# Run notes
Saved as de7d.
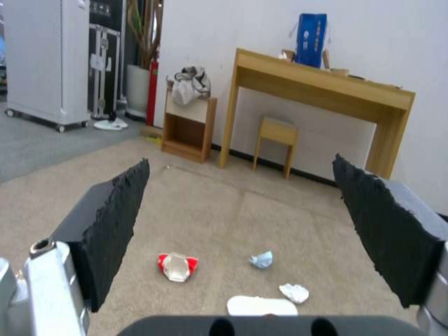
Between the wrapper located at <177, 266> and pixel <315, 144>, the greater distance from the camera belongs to pixel <315, 144>.
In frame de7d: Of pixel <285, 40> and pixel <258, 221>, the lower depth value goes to pixel <258, 221>.
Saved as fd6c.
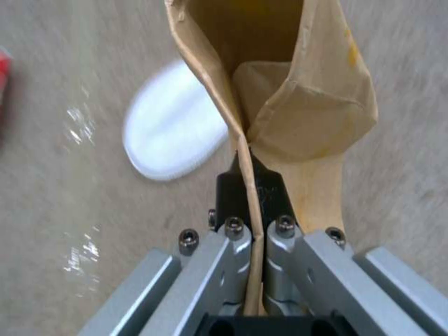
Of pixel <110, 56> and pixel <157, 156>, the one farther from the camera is pixel <110, 56>.
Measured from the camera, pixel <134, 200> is 0.28 m away.
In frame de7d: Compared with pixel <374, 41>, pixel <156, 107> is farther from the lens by 0.54 m.
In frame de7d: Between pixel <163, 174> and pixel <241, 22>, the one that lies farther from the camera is pixel <241, 22>.
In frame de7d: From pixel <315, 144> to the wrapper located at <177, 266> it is 1.91 m.
